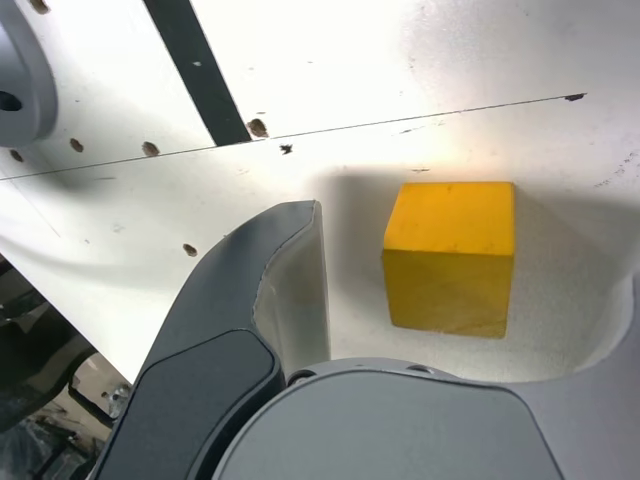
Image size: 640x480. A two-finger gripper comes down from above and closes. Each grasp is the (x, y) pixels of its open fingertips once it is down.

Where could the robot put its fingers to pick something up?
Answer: [[374, 236], [545, 244]]

